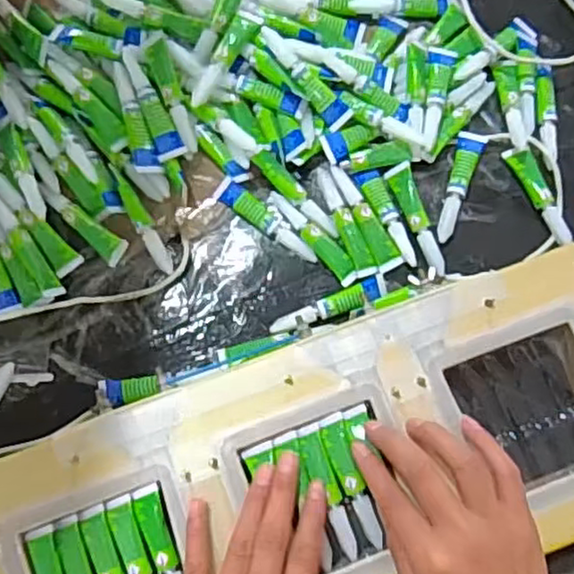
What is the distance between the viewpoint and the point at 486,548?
35.3 centimetres

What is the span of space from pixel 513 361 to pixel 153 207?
26.0 centimetres

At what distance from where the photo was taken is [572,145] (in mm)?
490

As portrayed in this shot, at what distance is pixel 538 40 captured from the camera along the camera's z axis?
20.13 inches

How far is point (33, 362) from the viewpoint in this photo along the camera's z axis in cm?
45.9

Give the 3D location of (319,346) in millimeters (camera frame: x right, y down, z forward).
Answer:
(21, 38, 427)

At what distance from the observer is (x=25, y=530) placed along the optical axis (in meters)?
0.402

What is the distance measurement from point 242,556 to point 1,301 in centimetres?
23.6

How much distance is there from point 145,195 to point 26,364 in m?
0.138

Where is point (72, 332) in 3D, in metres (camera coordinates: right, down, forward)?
(-0.143, 0.031, 0.466)

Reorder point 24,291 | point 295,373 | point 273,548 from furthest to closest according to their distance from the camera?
point 24,291 → point 295,373 → point 273,548

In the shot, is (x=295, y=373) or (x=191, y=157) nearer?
(x=295, y=373)

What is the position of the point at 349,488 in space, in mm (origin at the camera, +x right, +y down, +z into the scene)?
(38, 121, 404)

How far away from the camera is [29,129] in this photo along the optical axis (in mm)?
484

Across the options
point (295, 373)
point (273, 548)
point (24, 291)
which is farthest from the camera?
point (24, 291)

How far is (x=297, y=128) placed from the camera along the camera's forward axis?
1.565ft

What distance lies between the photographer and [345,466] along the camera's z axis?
40.7cm

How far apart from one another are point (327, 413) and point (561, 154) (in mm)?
252

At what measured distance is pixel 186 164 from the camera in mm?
481

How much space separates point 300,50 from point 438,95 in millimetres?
100

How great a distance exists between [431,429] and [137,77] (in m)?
0.302

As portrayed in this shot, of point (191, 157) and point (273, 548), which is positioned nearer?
point (273, 548)
